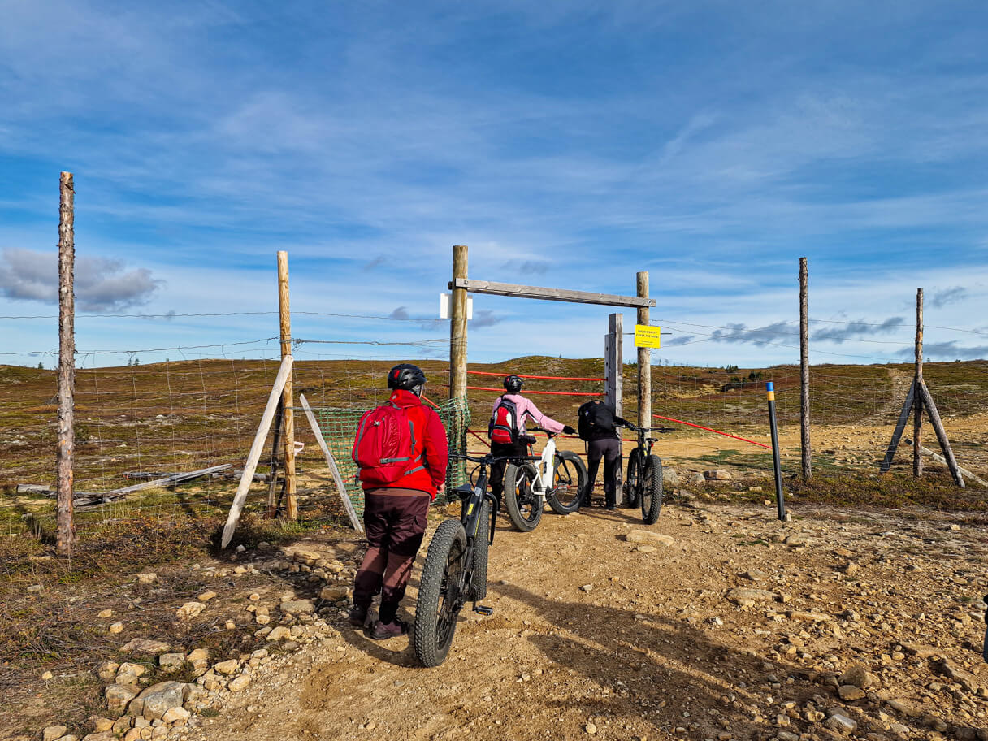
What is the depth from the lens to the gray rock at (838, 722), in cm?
376.6
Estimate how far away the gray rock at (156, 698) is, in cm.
403.5
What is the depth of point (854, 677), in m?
4.320
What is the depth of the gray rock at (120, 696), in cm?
415.6
